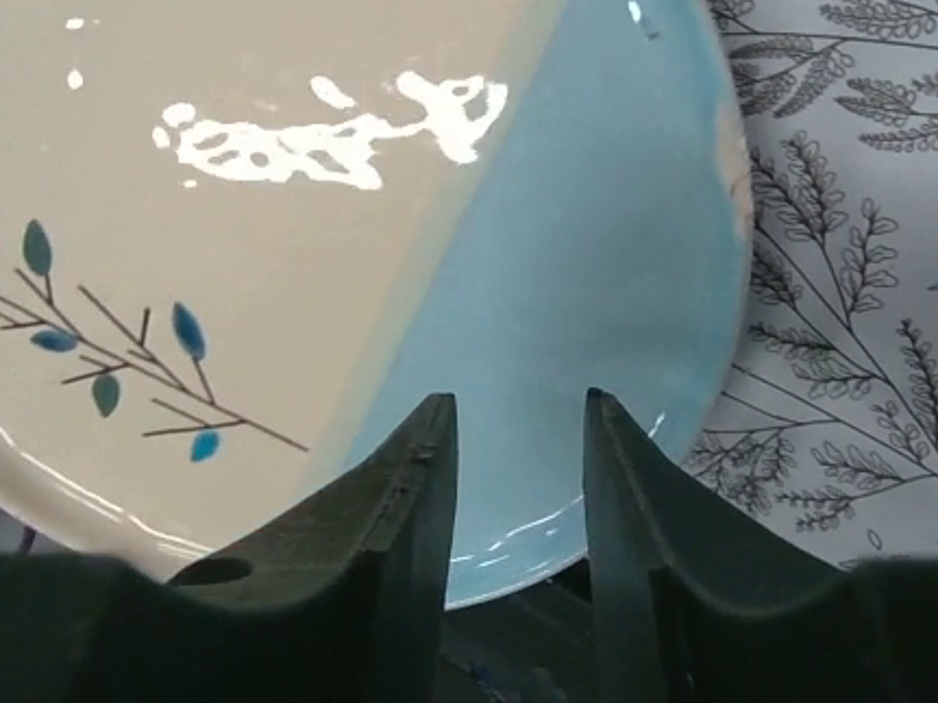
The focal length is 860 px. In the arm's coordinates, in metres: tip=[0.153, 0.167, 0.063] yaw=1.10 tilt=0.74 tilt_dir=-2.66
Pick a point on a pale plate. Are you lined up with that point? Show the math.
Pale plate: pixel (316, 81)
Where the gripper would land, going straight down: (599, 349)
Error right in the image: about -0.050 m
Error up in the image: about 0.050 m
Image right, in the arm's axes = (cos(yaw), sin(yaw)) = (cos(1.10), sin(1.10)) = (0.454, 0.891)
Image up, in the arm's axes = (-sin(yaw), cos(yaw)) = (-0.891, 0.454)
Move = error right * image right + error up * image up = -0.050 * (0.454, 0.891) + 0.050 * (-0.891, 0.454) = (-0.067, -0.022) m
New position = tip + move = (0.153, 0.167) + (-0.067, -0.022) = (0.086, 0.145) m
Distance to move = sqrt((-0.067)^2 + (-0.022)^2) = 0.071 m
Lined up (within 0.02 m)? 0.071 >= 0.02, so no
